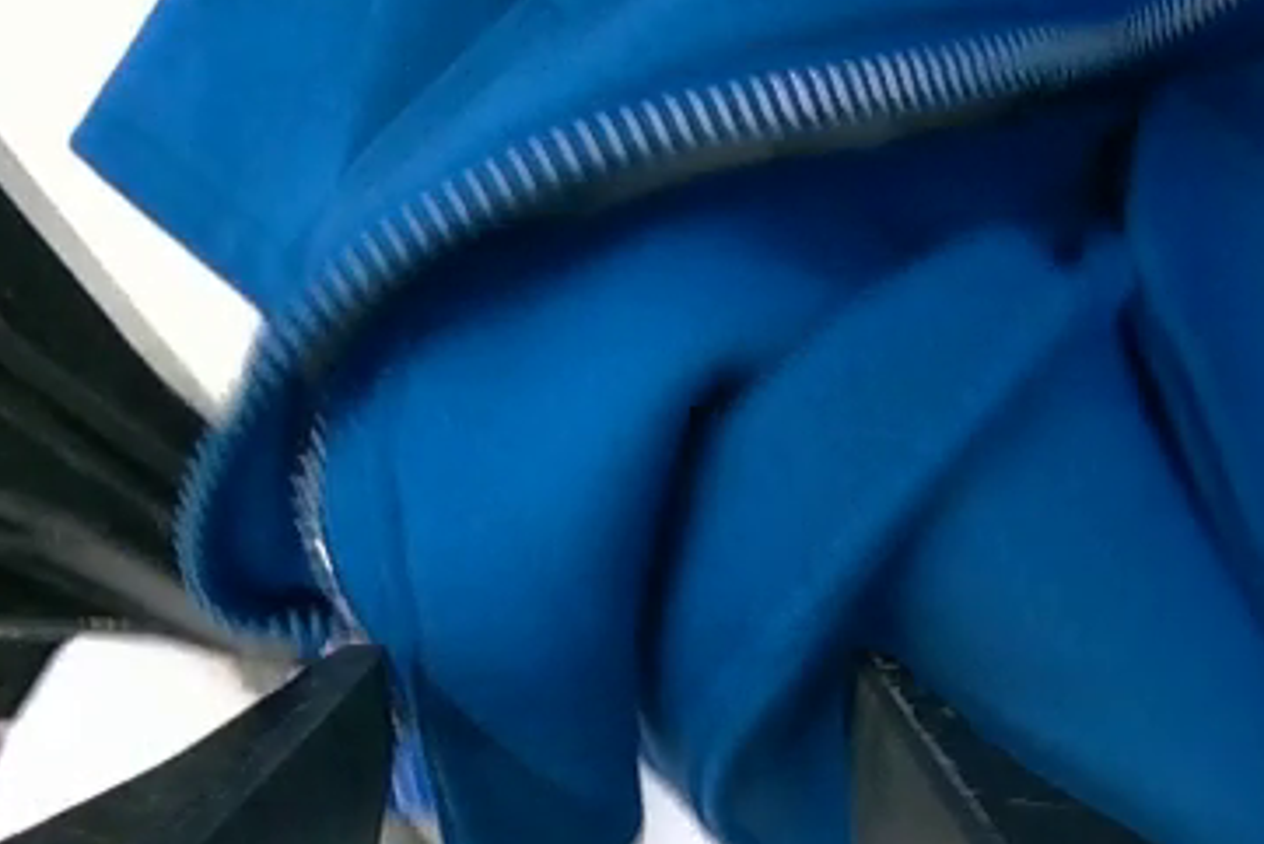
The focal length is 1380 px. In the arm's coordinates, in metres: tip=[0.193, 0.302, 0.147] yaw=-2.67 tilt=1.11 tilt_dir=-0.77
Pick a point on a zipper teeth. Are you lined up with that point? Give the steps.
Zipper teeth: pixel (894, 89)
Going straight down, the gripper lands at: (613, 684)
Offset right in the picture ≈ 0.022 m
Offset up in the picture ≈ 0.073 m
Picture right, in the arm's axes = (cos(yaw), sin(yaw)) = (cos(-2.67), sin(-2.67)) = (-0.891, -0.454)
Picture up, in the arm's axes = (-sin(yaw), cos(yaw)) = (0.454, -0.891)
Move = offset right · picture right + offset up · picture up = 0.022 · (-0.891, -0.454) + 0.073 · (0.454, -0.891) = (0.014, -0.075) m
Target = tip + move = (0.193, 0.302) + (0.014, -0.075) = (0.207, 0.227) m
Length of the move = √(0.014² + (-0.075)²) = 0.076 m
Lined up (within 0.02 m)? 0.076 ≥ 0.02, so no
